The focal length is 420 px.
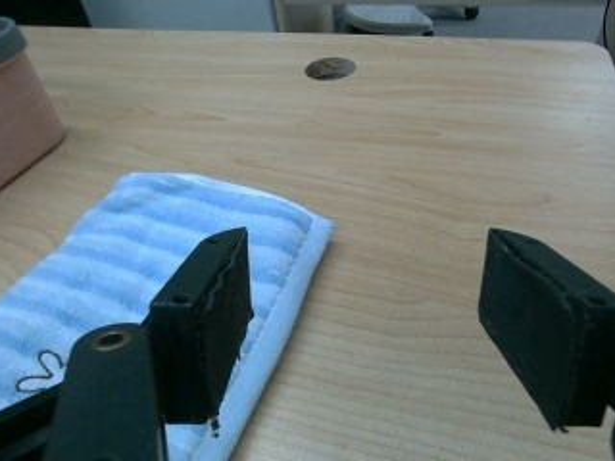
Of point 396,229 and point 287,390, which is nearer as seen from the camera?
point 287,390

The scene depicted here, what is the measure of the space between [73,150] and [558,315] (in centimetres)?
37.3

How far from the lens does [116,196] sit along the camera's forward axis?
260mm

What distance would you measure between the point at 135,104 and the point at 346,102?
19.8 centimetres

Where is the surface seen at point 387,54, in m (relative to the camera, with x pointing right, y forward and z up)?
(0.080, 0.410, 0.175)

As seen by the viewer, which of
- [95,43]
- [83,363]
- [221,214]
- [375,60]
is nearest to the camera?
[83,363]

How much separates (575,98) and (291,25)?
135.0 cm

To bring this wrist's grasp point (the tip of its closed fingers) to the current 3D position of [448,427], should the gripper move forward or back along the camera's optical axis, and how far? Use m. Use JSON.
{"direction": "forward", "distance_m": 0.053}

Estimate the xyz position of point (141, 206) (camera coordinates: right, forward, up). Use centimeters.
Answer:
(-9.8, 25.3, 1.4)

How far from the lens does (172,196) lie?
0.827ft

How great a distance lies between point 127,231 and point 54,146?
0.170 metres

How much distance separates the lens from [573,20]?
1.732 meters

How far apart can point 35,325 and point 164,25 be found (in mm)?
1595

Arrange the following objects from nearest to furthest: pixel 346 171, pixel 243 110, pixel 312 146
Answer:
pixel 346 171
pixel 312 146
pixel 243 110

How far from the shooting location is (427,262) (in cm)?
22.3

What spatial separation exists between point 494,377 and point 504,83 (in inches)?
10.57

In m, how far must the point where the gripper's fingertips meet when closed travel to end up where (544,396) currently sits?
0.054

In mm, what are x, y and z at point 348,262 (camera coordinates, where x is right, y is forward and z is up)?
(23, 230, -17)

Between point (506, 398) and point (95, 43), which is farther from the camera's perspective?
point (95, 43)

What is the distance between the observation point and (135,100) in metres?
0.400

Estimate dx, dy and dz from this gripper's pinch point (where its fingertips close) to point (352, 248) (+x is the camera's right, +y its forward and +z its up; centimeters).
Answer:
(1.1, 12.5, -0.4)

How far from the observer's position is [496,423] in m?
0.163

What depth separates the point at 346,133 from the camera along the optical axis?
0.319 metres

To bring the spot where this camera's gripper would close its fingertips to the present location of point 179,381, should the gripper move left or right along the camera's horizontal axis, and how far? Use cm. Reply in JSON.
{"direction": "left", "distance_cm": 3.6}

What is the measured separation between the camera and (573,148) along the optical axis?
275mm

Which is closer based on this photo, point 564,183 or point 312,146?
point 564,183

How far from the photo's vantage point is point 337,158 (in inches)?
11.73
